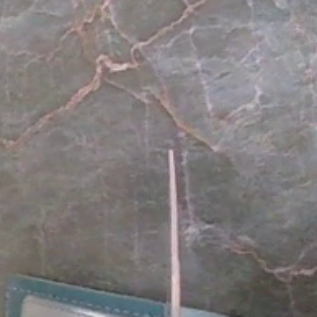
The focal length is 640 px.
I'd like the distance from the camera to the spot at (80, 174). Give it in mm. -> 175 millimetres
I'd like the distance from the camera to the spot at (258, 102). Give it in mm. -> 145 millimetres
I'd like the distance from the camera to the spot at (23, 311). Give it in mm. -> 179 millimetres
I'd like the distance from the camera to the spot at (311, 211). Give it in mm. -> 134 millimetres
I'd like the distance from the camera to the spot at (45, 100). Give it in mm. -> 187 millimetres
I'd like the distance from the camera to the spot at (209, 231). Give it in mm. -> 148 millimetres
